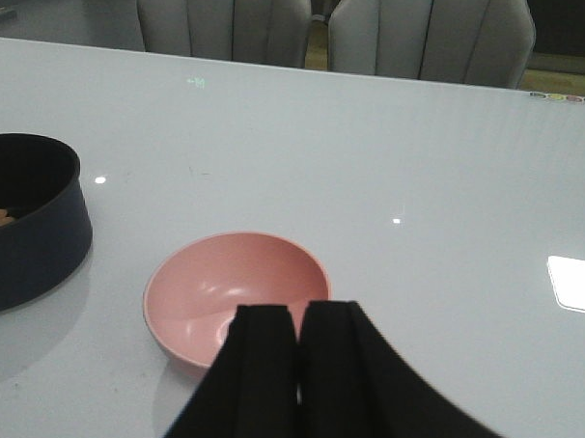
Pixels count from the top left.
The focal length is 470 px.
[request] Tell me if point (306, 345) is nearer to the camera than 6 centimetres. Yes or no?
[reply] No.
[request] Which of point (575, 97) and point (62, 306) is at the front, depth-wise?
[reply] Point (62, 306).
[request] What distance separates point (315, 308) from point (20, 111)?
[reply] 74.6 centimetres.
[request] Would you say point (315, 308) is behind point (365, 198), depth-wise, from the camera's view? Yes or no?
[reply] No.
[request] From the camera, how far is point (458, 428)?
[reply] 7.4 centimetres.
[request] Report the depth value at point (20, 111).
[reply] 70.7 centimetres.
[request] Give an estimate of the distance between point (62, 306) and point (575, 97).
[reply] 81.1 centimetres.
